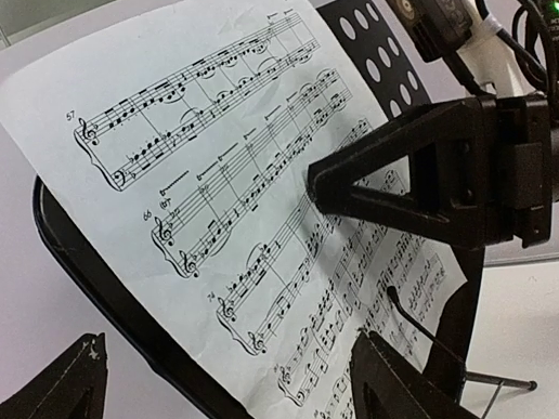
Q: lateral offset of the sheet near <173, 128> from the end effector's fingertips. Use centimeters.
2 centimeters left.
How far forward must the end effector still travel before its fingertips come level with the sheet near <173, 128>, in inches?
3 inches.
